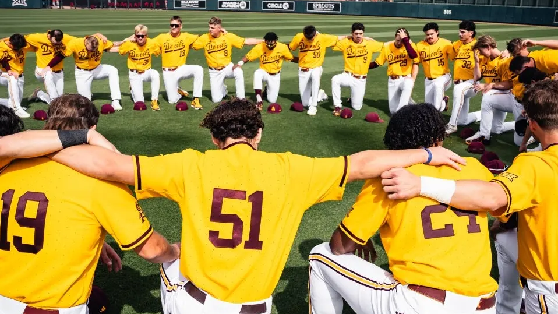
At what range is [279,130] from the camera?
32.5 feet

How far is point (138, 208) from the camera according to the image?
3.02 meters

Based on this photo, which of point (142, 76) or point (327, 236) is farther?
point (142, 76)

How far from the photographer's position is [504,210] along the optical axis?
115 inches

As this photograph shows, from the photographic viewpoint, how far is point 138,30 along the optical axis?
37.8 feet

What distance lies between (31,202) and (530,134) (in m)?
6.57

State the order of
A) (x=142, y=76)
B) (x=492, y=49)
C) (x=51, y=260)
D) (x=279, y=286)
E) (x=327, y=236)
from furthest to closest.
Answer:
(x=142, y=76), (x=492, y=49), (x=327, y=236), (x=279, y=286), (x=51, y=260)

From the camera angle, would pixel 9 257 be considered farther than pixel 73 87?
No

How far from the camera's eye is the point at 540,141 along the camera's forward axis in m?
3.36

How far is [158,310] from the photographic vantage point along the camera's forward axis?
4.26 metres

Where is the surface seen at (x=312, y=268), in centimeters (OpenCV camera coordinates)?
(24, 80, 343)

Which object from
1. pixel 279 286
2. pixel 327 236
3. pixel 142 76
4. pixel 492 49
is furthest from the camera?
pixel 142 76

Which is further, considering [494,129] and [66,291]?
[494,129]

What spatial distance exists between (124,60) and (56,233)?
15864mm

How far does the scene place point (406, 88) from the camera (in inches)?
442

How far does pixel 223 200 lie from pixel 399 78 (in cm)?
941

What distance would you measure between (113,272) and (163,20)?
3200 cm

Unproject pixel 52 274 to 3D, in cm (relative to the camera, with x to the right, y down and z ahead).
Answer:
(-133, 68, 281)

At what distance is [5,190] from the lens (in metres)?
2.82

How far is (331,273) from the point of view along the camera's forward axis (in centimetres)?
329

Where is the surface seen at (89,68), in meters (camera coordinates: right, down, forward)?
(-4.61, -2.16, 11.66)

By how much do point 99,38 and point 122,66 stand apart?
516cm

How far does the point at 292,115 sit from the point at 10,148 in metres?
8.85
